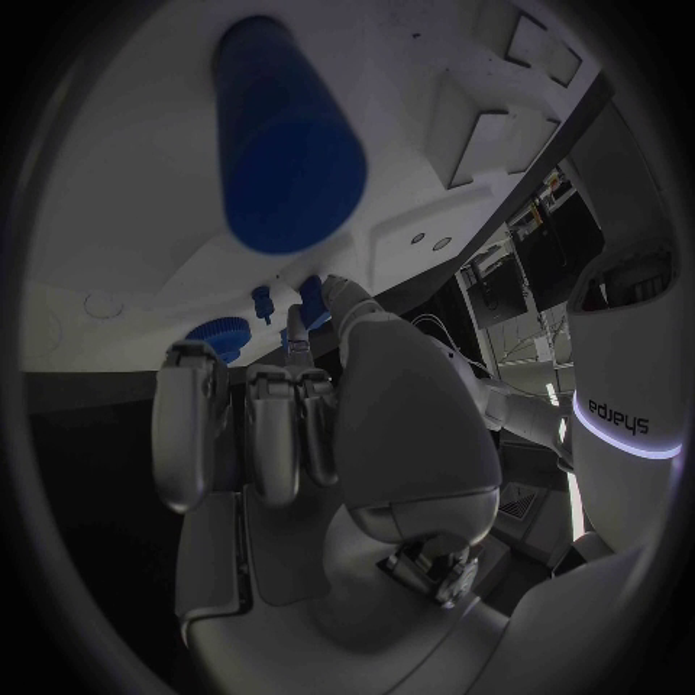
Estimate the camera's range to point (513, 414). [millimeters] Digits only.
380
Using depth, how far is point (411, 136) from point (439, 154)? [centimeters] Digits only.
1.5
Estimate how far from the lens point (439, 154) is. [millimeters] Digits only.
68
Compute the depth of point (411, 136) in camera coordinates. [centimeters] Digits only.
6.4
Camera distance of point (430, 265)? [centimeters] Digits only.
25.4
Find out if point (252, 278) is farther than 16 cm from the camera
no
